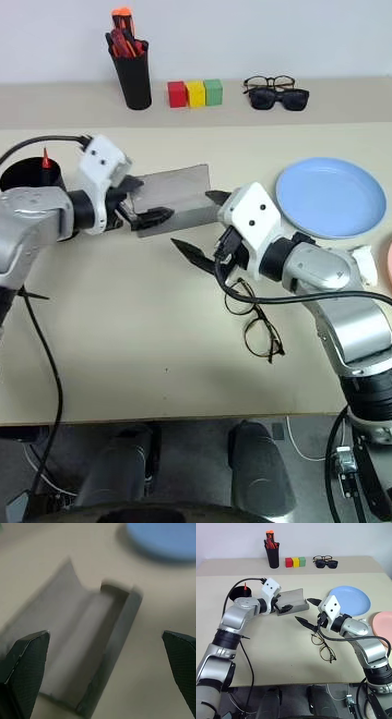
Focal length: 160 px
Quick one: the case seen at (82, 657) nearer the lens than the surface at (34, 698)? (Y/N) N
Which sits closer to the camera, the surface at (195, 668) or the surface at (92, 620), in this frame? the surface at (195, 668)
dist the case seen at (82, 657) to the surface at (63, 679) (cm)? 3.0cm
What is the distance between the camera and the surface at (66, 654) (cm)? 17.9cm
Range to the surface at (63, 679) (cm)? 15.9cm
